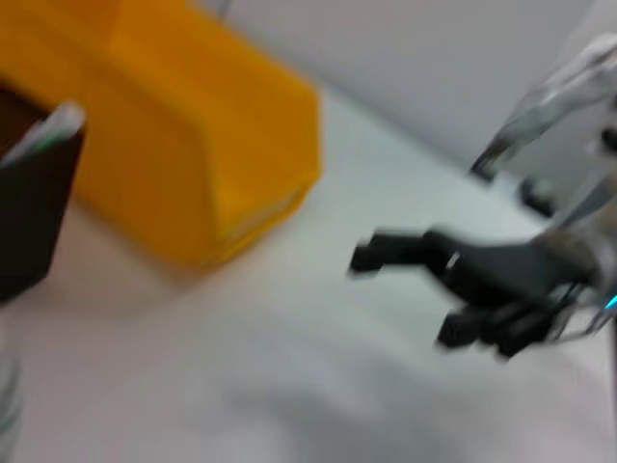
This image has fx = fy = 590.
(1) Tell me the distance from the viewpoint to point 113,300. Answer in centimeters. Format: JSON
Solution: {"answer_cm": 37.7}
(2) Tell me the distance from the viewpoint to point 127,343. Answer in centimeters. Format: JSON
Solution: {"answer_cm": 35.4}
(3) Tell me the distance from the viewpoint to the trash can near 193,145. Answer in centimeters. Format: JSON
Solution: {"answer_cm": 35.4}
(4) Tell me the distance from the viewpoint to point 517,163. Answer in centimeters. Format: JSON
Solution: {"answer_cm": 246.7}
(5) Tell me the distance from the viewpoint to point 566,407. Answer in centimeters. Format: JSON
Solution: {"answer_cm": 52.5}
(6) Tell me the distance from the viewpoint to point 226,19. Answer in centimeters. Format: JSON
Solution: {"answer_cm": 84.0}
